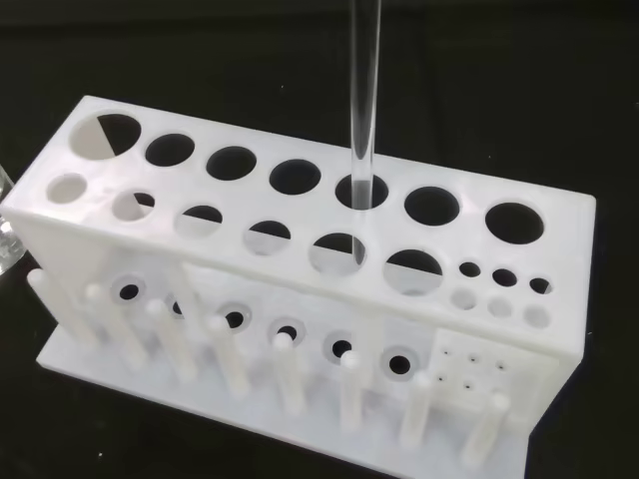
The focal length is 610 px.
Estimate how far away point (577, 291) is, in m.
0.213
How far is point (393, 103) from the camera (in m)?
0.400
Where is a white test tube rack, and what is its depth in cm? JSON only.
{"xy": [301, 259], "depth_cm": 22.4}
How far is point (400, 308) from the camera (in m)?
0.210
